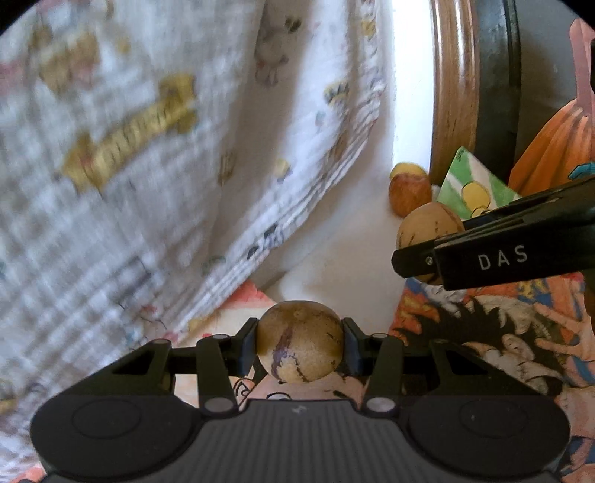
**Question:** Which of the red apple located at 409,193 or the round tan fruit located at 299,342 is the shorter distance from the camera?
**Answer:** Between the red apple located at 409,193 and the round tan fruit located at 299,342, the one more in the foreground is the round tan fruit.

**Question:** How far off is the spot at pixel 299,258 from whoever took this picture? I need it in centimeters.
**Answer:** Relative to the camera, the spot at pixel 299,258 sits at a depth of 28.5 cm.

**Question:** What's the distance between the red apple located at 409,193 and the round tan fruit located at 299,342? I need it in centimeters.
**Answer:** The estimated distance from the round tan fruit located at 299,342 to the red apple located at 409,193 is 29.0 cm.

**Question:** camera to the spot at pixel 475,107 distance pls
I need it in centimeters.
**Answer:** Looking through the camera, the spot at pixel 475,107 is about 32.1 cm away.

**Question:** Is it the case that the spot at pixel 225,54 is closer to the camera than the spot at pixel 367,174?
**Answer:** yes

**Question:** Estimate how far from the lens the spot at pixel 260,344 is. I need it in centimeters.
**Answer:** The range from the camera to the spot at pixel 260,344 is 12.9 cm.

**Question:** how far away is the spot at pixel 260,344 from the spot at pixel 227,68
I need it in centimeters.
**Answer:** The actual distance between the spot at pixel 227,68 and the spot at pixel 260,344 is close to 14.0 cm.

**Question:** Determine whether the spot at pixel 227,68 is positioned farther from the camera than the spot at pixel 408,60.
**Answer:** no

